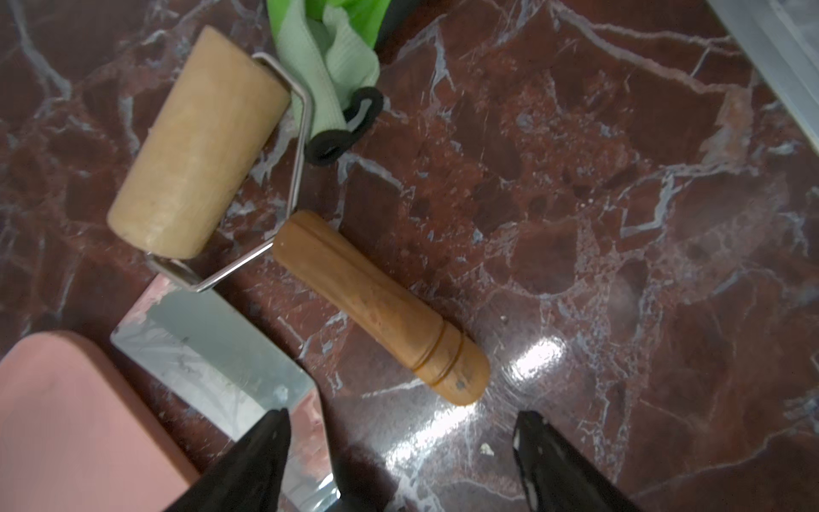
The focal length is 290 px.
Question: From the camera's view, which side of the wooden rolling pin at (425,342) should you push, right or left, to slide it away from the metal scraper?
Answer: Left

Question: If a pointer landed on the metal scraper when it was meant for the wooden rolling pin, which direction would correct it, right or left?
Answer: Right

